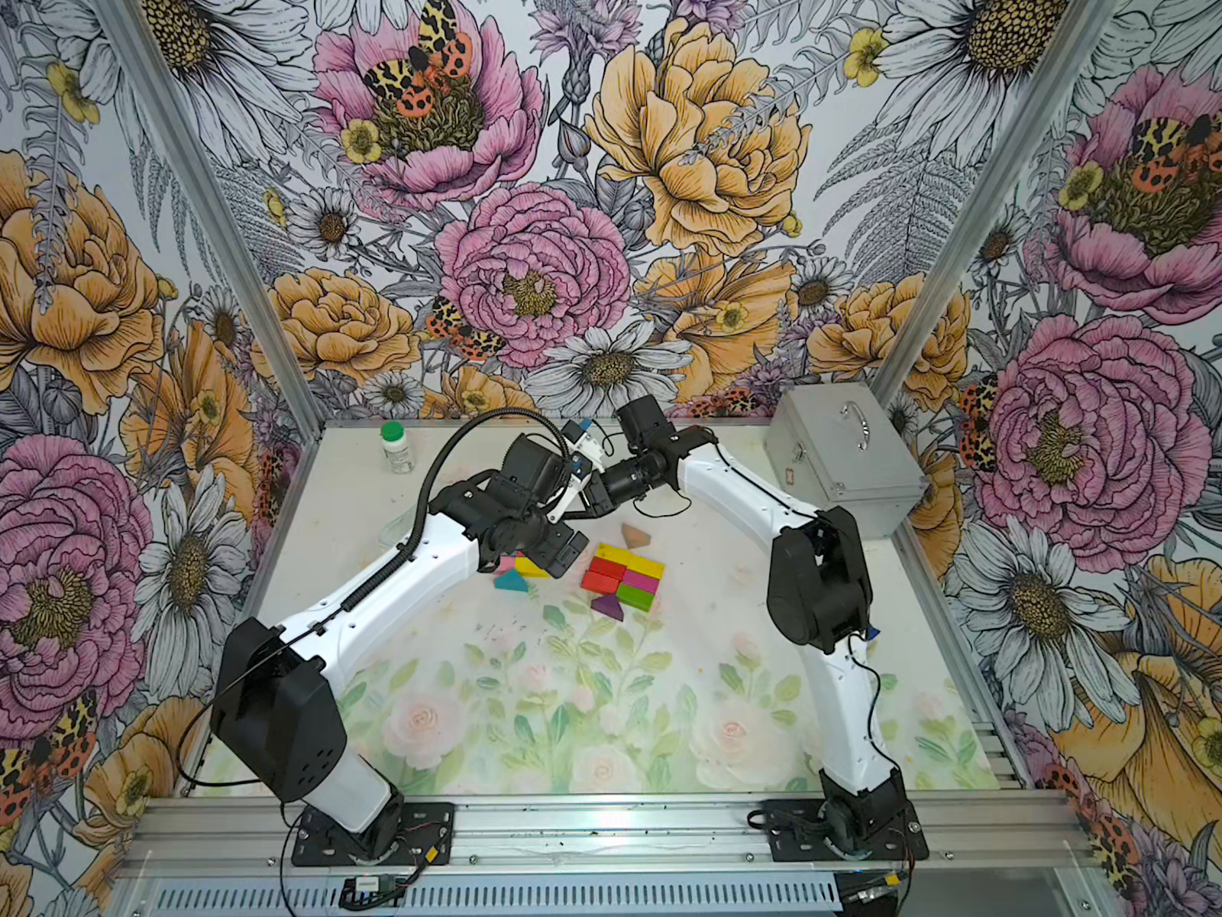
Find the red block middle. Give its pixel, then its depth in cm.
(591, 580), 98.4 cm
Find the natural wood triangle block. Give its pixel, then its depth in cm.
(635, 538), 103.8 cm
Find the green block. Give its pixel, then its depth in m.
(627, 594), 0.978 m
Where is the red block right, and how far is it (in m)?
(611, 569), 1.004 m
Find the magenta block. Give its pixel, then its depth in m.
(635, 578), 0.993 m
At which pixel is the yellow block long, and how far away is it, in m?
(635, 563), 1.013 m
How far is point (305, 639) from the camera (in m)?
0.450
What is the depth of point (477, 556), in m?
0.563
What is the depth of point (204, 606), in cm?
90.2
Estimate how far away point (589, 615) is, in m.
0.962
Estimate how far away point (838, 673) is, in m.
0.614
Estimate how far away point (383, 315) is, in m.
1.078
